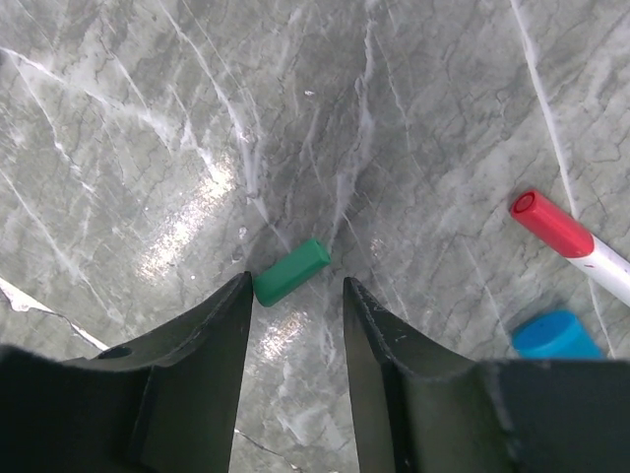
Turn the picture upside down. Is the small green pen cap at <298, 266> now to the right or left of the blue cap at <554, 335>?
(A) right (B) left
-> (A)
If I tell someone standing where the camera is to look left of the small green pen cap at <298, 266> to find the blue cap at <554, 335>, is that correct advice?
(A) no (B) yes
-> (A)
